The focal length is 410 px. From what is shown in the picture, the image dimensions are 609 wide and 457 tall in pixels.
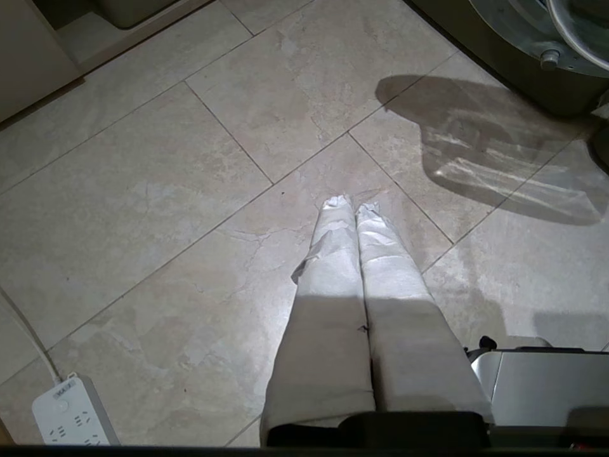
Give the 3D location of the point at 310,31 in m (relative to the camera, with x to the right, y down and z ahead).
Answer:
(0.015, -0.499, 1.044)

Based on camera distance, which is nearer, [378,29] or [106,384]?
[106,384]

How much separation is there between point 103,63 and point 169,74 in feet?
0.545

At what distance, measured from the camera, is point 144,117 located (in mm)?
977

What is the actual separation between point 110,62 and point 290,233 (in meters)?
0.630

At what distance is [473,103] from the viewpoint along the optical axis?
3.197 feet

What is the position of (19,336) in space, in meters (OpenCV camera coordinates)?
(-0.573, 0.218, 0.831)

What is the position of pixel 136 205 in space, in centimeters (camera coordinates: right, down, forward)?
(-37.0, -4.9, 90.9)

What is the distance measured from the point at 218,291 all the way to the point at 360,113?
52.1cm

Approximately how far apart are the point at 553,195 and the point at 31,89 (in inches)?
46.65

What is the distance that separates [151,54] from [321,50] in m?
0.421

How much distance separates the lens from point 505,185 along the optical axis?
0.909 m

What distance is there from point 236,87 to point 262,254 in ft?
1.374

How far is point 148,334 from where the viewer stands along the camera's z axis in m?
0.828

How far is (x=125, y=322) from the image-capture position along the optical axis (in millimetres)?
836

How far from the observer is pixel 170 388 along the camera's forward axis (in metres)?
0.797

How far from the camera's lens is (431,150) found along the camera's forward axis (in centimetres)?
93.8

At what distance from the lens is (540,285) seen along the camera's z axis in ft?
2.754

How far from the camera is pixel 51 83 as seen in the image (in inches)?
37.07

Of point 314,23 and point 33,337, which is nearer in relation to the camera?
point 33,337

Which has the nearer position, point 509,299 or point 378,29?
point 509,299
